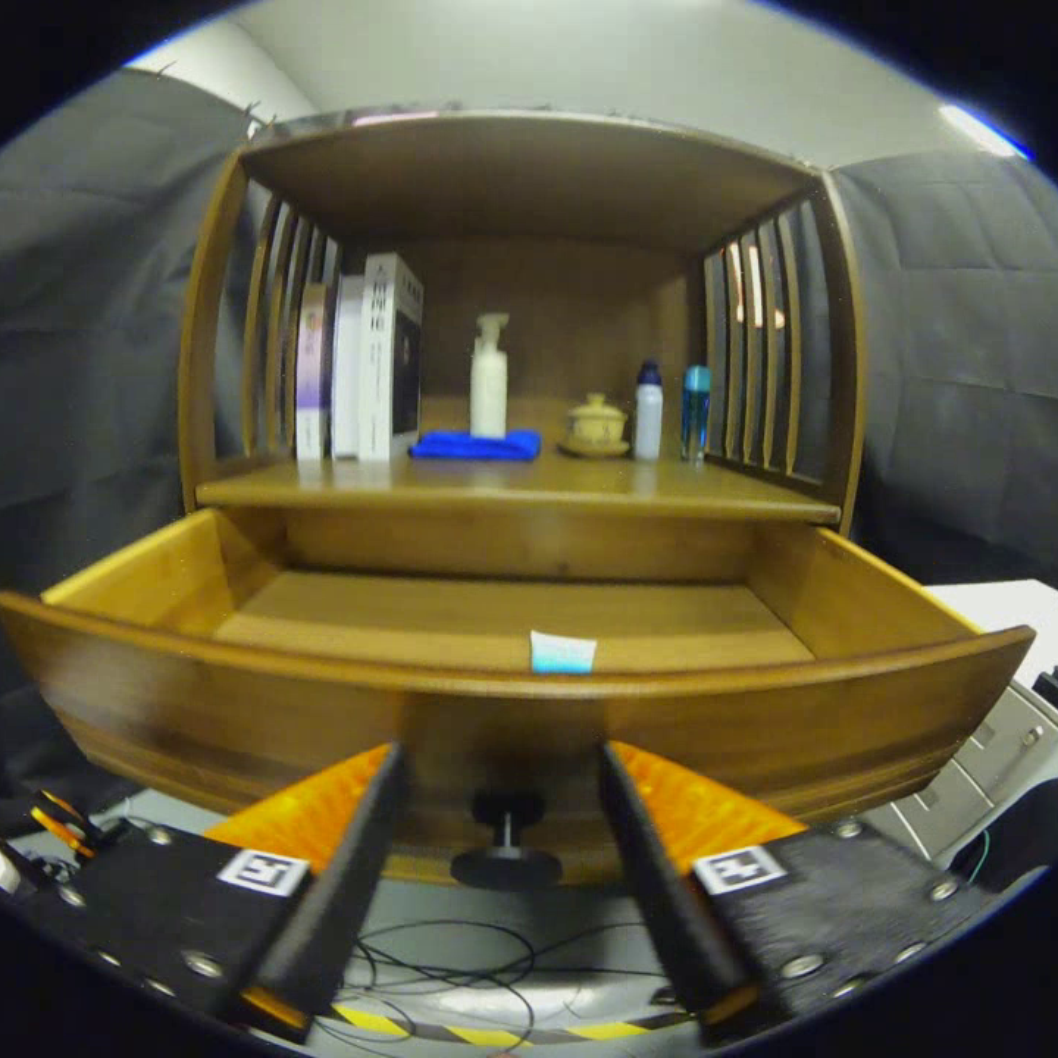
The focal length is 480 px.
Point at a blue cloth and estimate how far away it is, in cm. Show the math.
Position in the image: (444, 443)
Edge pixels: (415, 445), (541, 445)
Size in the image = 541 - 415 = 126 px
Actual size ≈ 14.2 cm
Distance from the camera = focal length × actual size / size in the image = 480 × 14.2 / 126 = 54.1 cm
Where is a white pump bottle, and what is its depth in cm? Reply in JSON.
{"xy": [490, 357], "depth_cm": 52.9}
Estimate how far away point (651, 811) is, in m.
0.091
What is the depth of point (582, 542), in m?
0.458
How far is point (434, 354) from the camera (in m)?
0.620
